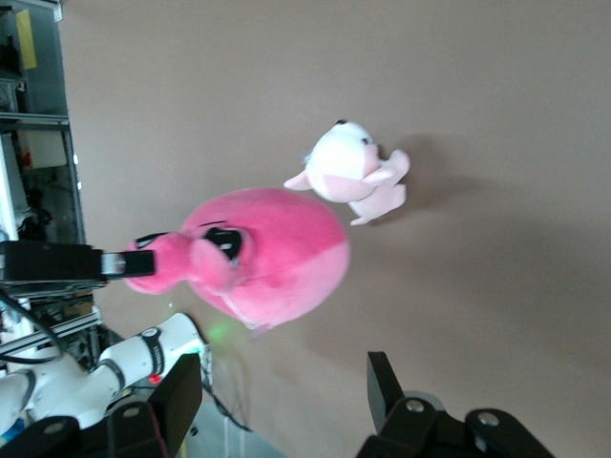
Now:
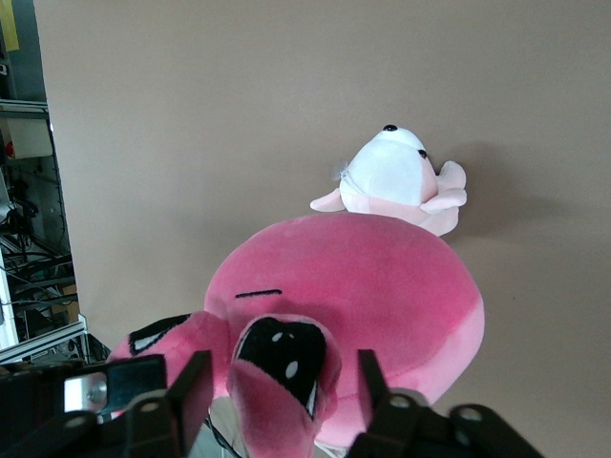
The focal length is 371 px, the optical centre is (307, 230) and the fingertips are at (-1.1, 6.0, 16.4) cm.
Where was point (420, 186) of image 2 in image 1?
[362, 165]
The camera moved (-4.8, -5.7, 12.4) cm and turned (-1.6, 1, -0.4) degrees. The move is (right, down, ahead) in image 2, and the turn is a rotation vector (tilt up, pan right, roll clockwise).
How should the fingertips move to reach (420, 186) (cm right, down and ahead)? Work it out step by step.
Match in image 1: (362, 165)
Lens distortion: small
With the camera's turn undone = (362, 165) rotated by (1.6, -1, 0.4) degrees = (356, 155)
Shift in x = 356 - 420 = -64 px
Pixels from centre = 356 - 307 = 49 px
Depth = (focal length · move right - pixels from centre · move ahead) / shift = (371 · (-4.8) - 49 · 12.4) / (-64) = (-1780.8 - 607.6) / (-64) = -2388.4 / (-64) = 37.3 cm
Right of the camera = (x - centre x) · depth / focal length = (420 - 307) · 37.3 / 371 = 11.4 cm
Down from the camera = (y - centre y) · depth / focal length = (186 - 230) · 37.3 / 371 = -4.4 cm
Offset = (right, down, depth) - fingertips = (11.4, -4.4, 37.3) - (-1.1, 6.0, 16.4) = (12.5, -10.4, 20.9) cm
If I closed now, would that point be between the fingertips? no
